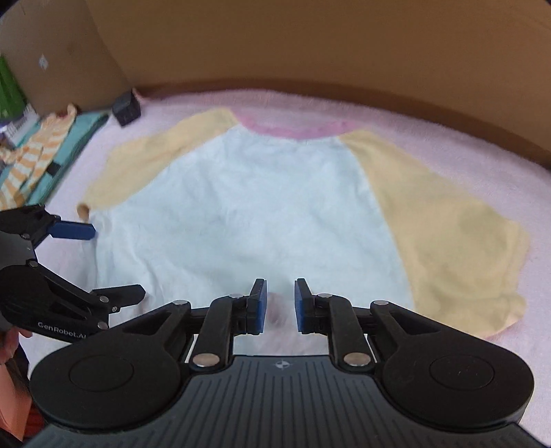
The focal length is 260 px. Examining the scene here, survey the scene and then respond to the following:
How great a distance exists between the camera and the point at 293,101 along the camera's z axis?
0.944ft

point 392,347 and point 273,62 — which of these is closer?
point 392,347

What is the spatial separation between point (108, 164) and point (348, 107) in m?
0.342

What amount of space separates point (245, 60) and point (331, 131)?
0.447 ft

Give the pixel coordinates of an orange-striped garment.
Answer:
(31,155)

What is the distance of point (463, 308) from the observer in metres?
0.152

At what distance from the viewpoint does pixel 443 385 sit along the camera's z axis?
4.2cm

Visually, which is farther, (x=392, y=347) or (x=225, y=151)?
(x=225, y=151)

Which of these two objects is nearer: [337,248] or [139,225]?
[337,248]

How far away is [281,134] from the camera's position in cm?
26.7

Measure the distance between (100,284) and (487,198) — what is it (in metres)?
0.399

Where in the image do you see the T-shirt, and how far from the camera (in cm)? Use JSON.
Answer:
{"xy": [248, 214], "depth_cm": 21.2}

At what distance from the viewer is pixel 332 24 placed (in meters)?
0.184

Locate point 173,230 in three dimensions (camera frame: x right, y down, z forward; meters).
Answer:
(-0.103, 0.002, 0.227)

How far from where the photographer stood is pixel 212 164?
0.262 m

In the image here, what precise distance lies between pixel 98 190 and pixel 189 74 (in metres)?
0.206

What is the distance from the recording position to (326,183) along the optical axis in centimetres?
21.6

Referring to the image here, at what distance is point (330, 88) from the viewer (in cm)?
26.2

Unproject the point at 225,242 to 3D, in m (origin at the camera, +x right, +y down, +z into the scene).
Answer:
(-0.046, 0.011, 0.206)
